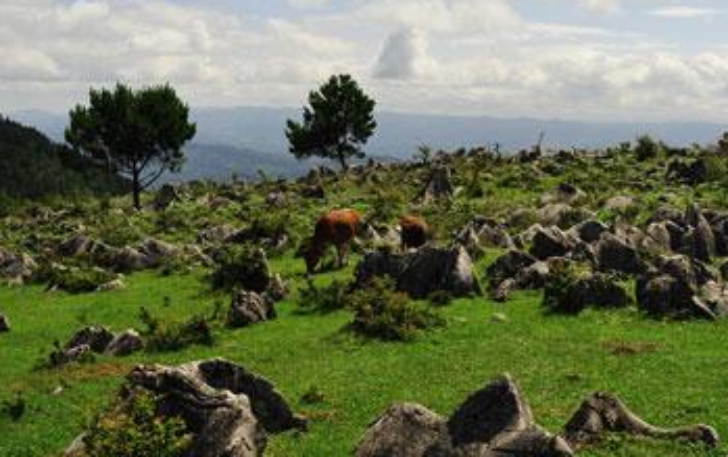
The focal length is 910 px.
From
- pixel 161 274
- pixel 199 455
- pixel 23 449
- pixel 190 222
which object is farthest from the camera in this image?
pixel 190 222

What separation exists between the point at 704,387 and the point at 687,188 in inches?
1702

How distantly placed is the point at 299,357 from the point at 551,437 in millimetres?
16695

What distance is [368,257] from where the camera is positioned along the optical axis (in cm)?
4514

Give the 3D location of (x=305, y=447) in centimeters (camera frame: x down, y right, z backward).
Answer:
(577, -153, -2401)

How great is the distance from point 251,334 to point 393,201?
3461 centimetres

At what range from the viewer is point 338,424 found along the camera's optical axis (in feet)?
84.9

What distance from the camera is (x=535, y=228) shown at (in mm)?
52573

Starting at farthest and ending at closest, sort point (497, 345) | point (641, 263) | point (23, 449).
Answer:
1. point (641, 263)
2. point (497, 345)
3. point (23, 449)

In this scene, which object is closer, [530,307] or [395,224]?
[530,307]

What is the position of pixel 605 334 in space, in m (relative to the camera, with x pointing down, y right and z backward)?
(4.06, 9.24, -34.06)

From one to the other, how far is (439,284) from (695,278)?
1172cm

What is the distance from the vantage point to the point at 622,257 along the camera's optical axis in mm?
43655

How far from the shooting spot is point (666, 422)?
24015 mm

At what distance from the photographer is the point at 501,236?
2098 inches

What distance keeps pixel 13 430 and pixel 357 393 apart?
32.9 feet

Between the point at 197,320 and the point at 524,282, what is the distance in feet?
50.4

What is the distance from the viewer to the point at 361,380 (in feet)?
98.9

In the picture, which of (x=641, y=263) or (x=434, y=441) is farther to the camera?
(x=641, y=263)

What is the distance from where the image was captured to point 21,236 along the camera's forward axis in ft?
237

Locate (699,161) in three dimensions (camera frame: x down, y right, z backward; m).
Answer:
(-5.33, 26.54, -70.42)

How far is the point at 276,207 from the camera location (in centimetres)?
7425

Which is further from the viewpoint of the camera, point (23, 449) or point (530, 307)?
point (530, 307)
